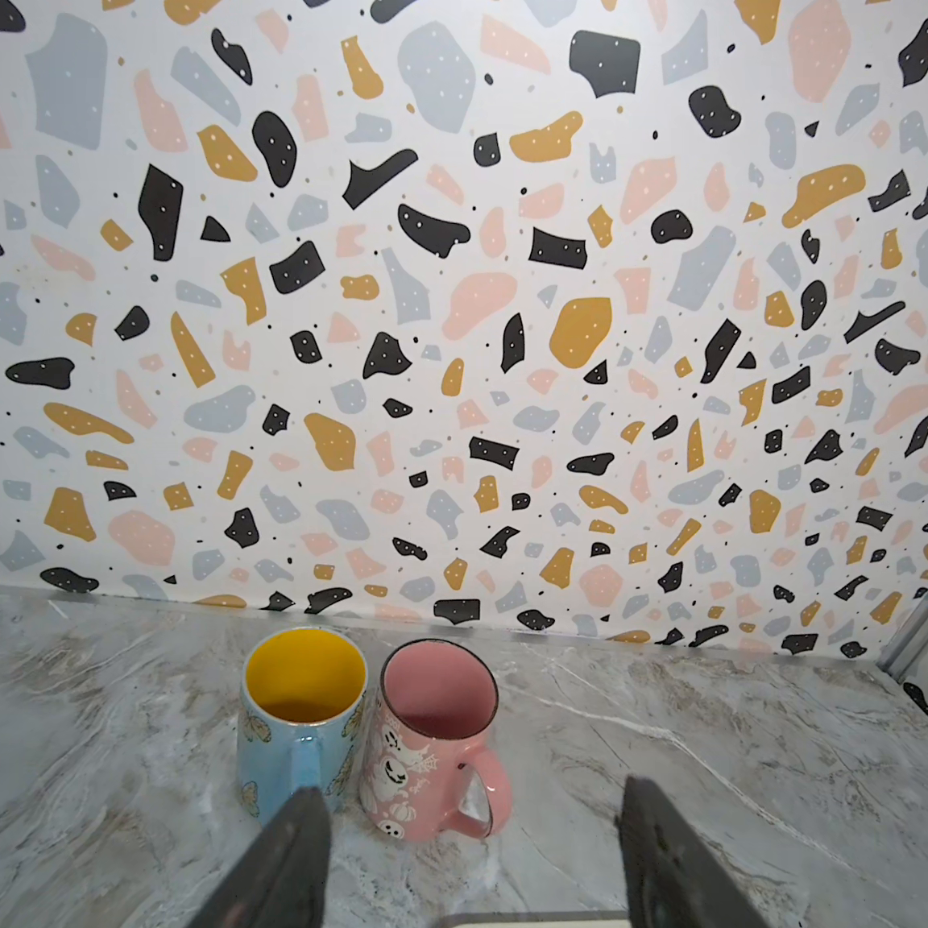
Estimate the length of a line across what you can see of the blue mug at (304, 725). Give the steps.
Physical size ≈ 7.8 cm
Endpoints: (239, 721), (361, 729)
Size in pixels = √((361 − 239)² + (729 − 721)²) = 122 px
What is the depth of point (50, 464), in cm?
48.5
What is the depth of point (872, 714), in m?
0.685
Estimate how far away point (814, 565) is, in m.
0.707
